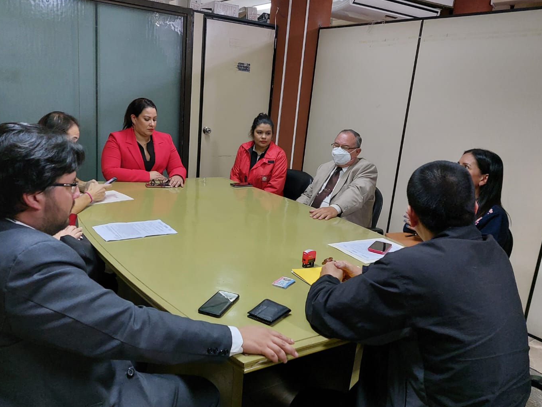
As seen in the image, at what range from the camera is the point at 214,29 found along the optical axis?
4.12 metres

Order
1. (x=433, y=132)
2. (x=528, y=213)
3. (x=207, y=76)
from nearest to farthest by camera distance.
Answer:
(x=528, y=213)
(x=433, y=132)
(x=207, y=76)

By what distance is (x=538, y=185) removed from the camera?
2801mm

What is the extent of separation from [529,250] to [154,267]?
245 centimetres

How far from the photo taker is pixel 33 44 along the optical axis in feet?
10.8

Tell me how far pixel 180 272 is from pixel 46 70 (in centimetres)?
266

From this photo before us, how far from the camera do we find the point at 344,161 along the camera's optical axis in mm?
2968

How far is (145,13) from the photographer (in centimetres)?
373

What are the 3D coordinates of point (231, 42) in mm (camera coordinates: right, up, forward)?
(-392, 1588, 4246)

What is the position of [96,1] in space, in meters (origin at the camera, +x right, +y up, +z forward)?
(-1.43, 1.65, 3.47)

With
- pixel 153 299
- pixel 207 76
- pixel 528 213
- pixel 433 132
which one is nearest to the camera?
pixel 153 299

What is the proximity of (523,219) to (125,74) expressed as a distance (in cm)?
331

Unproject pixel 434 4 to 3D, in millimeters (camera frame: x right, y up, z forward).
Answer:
(2294, 2795, 6172)

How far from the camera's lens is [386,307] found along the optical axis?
1.14 m

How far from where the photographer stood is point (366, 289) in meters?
1.17

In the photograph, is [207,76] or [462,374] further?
[207,76]

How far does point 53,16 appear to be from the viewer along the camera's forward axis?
10.9ft

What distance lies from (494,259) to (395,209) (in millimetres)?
2611

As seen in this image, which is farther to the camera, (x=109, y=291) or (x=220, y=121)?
(x=220, y=121)

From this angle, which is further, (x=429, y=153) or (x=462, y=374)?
(x=429, y=153)

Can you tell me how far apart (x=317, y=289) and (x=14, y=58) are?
3.16m

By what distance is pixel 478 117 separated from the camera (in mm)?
3145

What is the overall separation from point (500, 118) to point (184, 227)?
2.30 m
